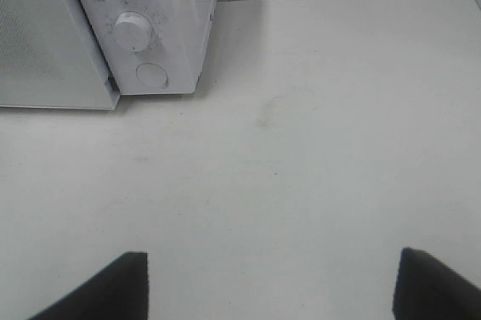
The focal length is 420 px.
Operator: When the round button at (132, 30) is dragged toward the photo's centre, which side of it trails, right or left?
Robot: left
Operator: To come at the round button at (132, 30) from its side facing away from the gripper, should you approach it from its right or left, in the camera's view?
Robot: left
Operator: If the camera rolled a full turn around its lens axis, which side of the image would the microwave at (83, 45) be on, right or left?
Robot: left
